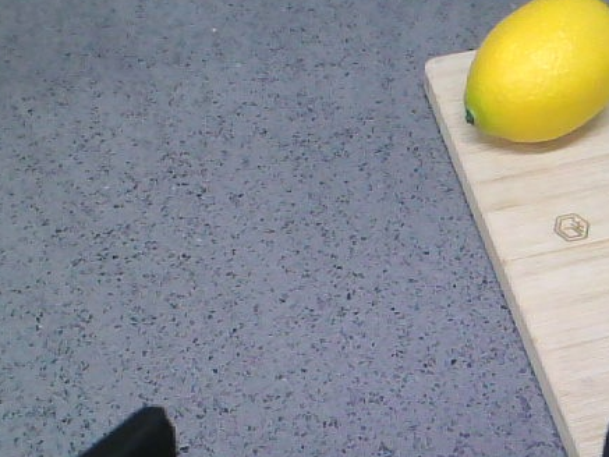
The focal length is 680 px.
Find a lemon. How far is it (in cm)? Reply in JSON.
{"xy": [551, 63], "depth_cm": 31.6}
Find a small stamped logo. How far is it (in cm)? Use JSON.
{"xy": [573, 226], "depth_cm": 33.1}
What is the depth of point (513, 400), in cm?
30.2
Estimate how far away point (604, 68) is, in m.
0.322
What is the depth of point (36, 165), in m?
0.385
